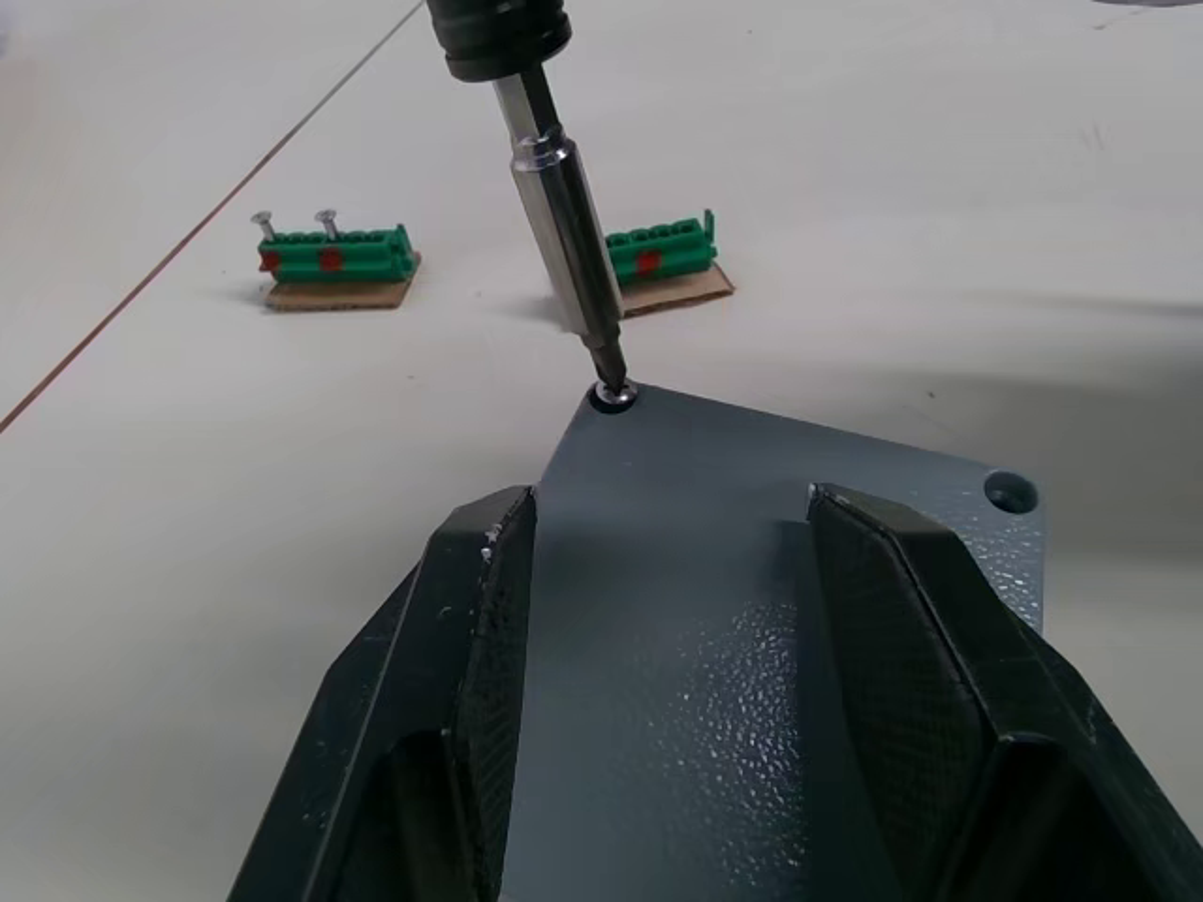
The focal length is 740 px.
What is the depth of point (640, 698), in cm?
9.2
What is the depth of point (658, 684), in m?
0.092
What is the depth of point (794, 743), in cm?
8.6
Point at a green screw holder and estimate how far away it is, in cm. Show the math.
Position in the image: (662, 252)
Opposite edges: (659, 226), (671, 276)
Size in the image = sqrt((671 - 659)^2 + (276 - 226)^2) = 51 px
Actual size: about 1.4 cm
Distance from the camera = focal length * actual size / size in the image = 740 * 1.4 / 51 = 20.3 cm
